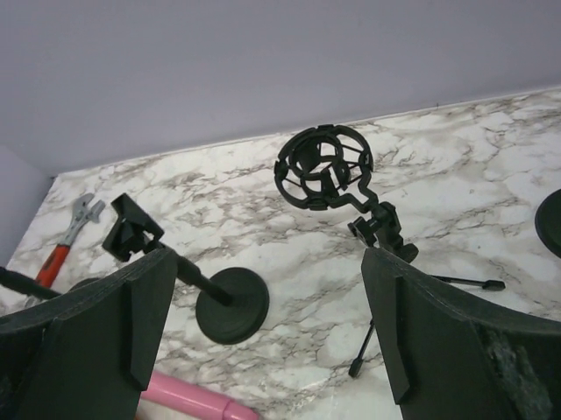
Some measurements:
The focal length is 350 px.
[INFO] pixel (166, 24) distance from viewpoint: 19.8 inches
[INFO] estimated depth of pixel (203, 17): 19.2 inches
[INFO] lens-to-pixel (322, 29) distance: 19.0 inches
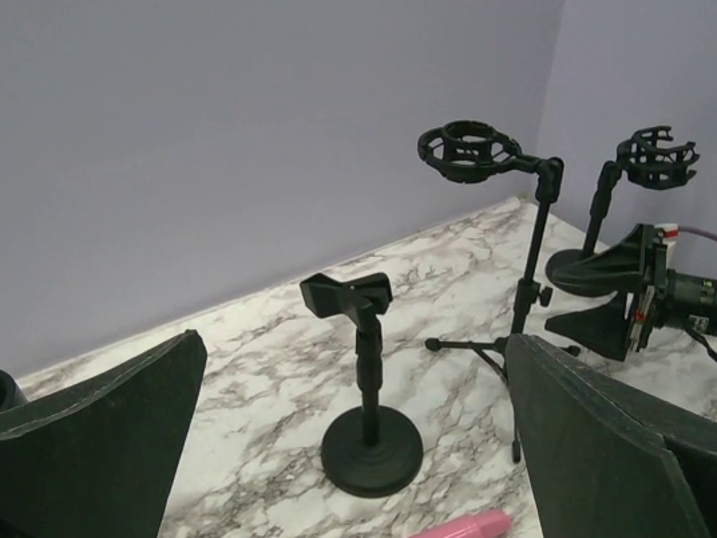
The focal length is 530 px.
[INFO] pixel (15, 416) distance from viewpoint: 3.6 inches
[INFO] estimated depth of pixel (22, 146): 21.9 inches
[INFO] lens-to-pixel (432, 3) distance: 28.4 inches
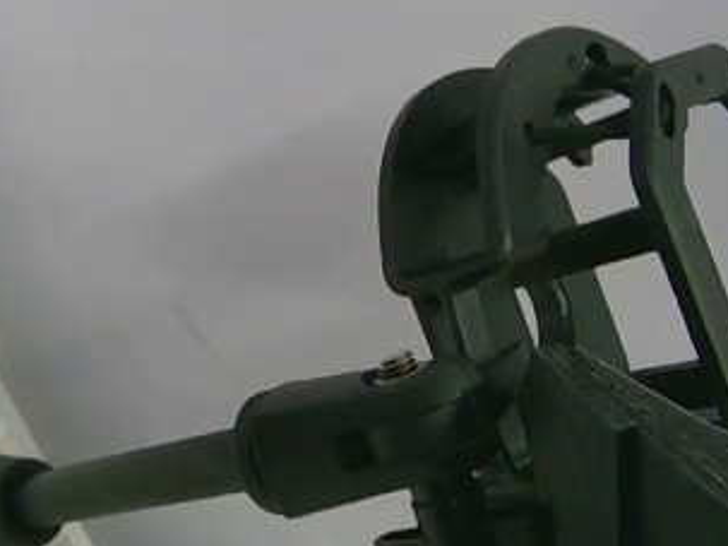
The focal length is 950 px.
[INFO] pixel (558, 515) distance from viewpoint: 5.2 inches
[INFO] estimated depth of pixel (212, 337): 14.1 inches
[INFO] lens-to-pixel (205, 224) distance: 13.4 inches
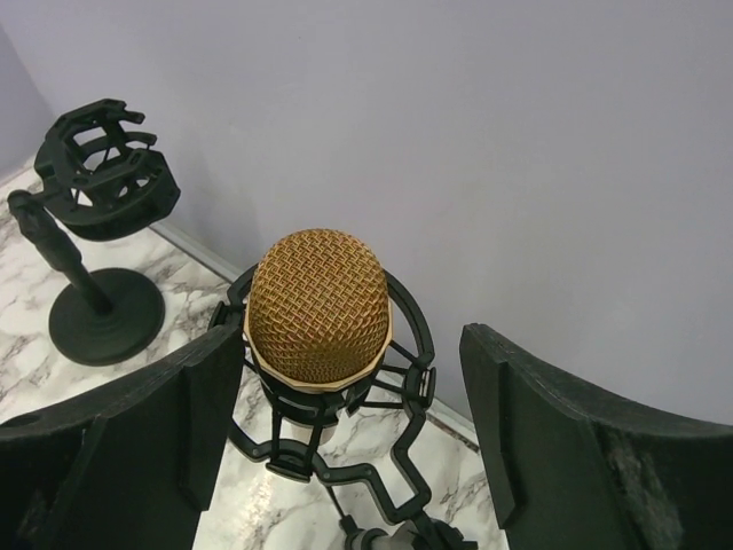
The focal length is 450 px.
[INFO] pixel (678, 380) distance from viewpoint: 12.1 inches
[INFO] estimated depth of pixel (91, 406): 3.2 inches
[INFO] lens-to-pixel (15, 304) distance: 18.4 inches
